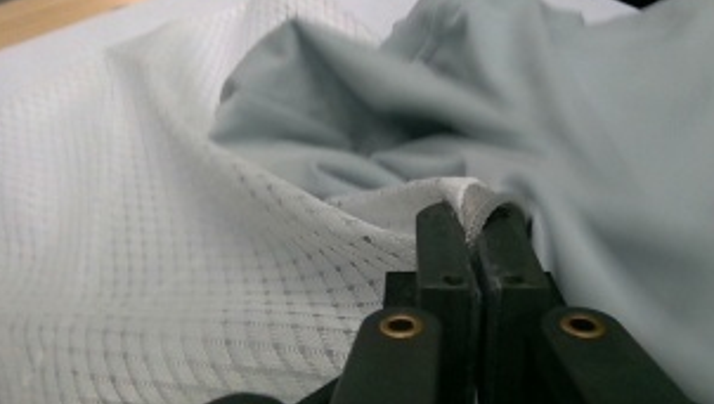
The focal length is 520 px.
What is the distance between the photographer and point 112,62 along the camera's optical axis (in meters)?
0.324

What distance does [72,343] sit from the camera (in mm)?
195

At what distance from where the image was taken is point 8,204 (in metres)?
0.252

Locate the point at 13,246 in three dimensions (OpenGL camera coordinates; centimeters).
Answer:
(-14.7, -2.0, -23.5)

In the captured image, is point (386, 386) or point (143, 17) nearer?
point (386, 386)

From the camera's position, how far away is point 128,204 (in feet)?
0.817

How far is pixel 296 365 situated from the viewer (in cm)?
15.2

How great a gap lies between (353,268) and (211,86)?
18.8 cm

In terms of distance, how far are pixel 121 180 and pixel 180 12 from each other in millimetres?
155

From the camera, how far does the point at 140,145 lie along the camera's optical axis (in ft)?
0.908

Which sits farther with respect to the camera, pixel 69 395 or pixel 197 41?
pixel 197 41

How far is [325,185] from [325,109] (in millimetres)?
35

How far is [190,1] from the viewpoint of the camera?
0.373 meters

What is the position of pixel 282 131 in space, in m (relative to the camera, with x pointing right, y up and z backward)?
(-0.028, 0.027, -0.201)

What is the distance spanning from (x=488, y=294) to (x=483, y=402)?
17 millimetres

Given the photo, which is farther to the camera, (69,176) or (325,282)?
(69,176)

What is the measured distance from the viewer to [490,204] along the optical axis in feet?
0.334
